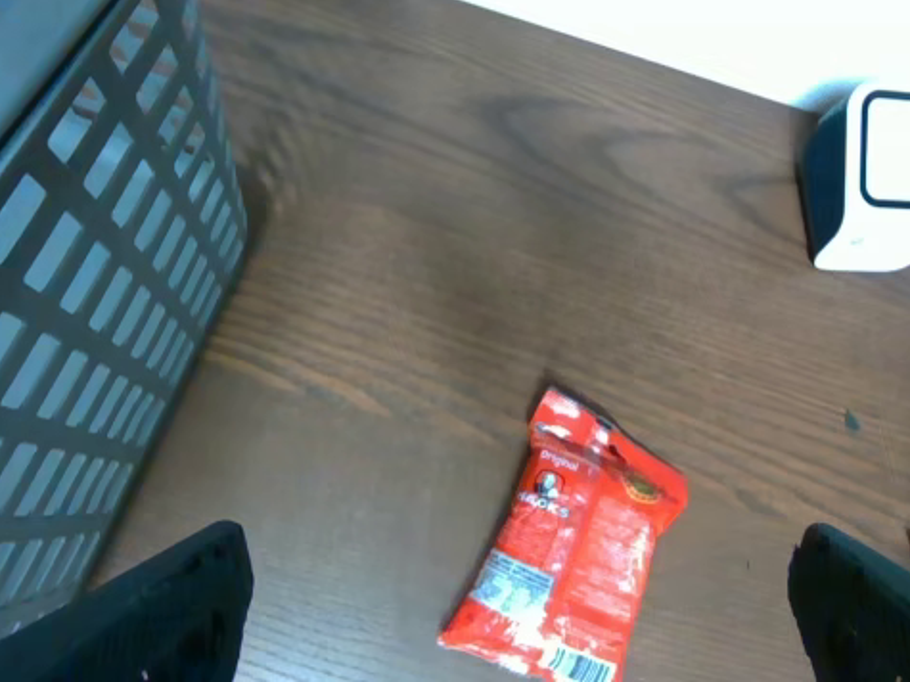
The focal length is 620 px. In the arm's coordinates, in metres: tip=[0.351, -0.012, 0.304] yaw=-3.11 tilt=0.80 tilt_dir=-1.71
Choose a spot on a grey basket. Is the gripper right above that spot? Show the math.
Grey basket: pixel (75, 223)
Going straight down, the gripper lands at: (422, 551)
Offset right in the picture ≈ -0.131 m
Offset up in the picture ≈ 0.103 m
Picture right, in the arm's axes = (cos(yaw), sin(yaw)) = (cos(-3.11), sin(-3.11)) = (-1.000, -0.032)
Picture up, in the arm's axes = (-sin(yaw), cos(yaw)) = (0.032, -1.000)
Move = offset right * picture right + offset up * picture up = -0.131 * (-1.000, -0.032) + 0.103 * (0.032, -1.000) = (0.134, -0.099) m
Goal = tip + move = (0.351, -0.012) + (0.134, -0.099) = (0.485, -0.111) m
Distance to move = sqrt(0.134^2 + (-0.099)^2) = 0.167 m
Lined up (within 0.02 m)? 0.167 >= 0.02, so no
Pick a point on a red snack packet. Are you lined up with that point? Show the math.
Red snack packet: pixel (543, 621)
Going straight down, the gripper lands at: (422, 551)
Offset right in the picture ≈ 0.071 m
Offset up in the picture ≈ -0.037 m
Picture right, in the arm's axes = (cos(yaw), sin(yaw)) = (cos(-3.11), sin(-3.11)) = (-1.000, -0.032)
Picture up, in the arm's axes = (-sin(yaw), cos(yaw)) = (0.032, -1.000)
Move = offset right * picture right + offset up * picture up = 0.071 * (-1.000, -0.032) + (-0.037) * (0.032, -1.000) = (-0.072, 0.035) m
Goal = tip + move = (0.351, -0.012) + (-0.072, 0.035) = (0.279, 0.023) m
Distance to move = sqrt((-0.072)^2 + 0.035^2) = 0.080 m
Lined up (within 0.02 m)? 0.080 >= 0.02, so no
